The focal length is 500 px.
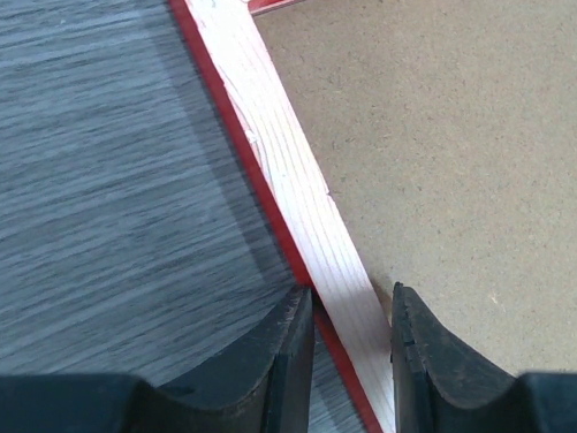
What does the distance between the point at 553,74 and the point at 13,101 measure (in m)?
0.173

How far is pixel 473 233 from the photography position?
16.3 centimetres

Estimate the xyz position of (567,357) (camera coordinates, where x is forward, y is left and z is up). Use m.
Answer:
(0.167, -0.102, -0.052)

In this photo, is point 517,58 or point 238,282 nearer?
point 238,282

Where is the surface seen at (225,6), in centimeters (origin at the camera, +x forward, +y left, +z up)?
(14.5, 1.7, 5.9)

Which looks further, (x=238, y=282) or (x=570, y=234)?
(x=570, y=234)

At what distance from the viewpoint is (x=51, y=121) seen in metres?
0.140

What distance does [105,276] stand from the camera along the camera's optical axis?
0.141 meters

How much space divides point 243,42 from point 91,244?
70mm

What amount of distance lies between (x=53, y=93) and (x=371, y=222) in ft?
0.310

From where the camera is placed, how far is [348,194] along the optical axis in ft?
0.503

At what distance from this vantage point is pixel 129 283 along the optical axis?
0.465 ft

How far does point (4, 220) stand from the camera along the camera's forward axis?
136mm

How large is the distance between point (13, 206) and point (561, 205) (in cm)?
17.3

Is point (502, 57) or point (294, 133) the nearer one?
point (294, 133)

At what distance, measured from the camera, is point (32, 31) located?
141 millimetres

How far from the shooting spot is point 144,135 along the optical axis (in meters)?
0.145

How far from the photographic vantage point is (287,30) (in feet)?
0.502

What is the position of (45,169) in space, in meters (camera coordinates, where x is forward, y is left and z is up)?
(0.139, 0.062, 0.012)

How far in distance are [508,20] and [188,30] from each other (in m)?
0.110
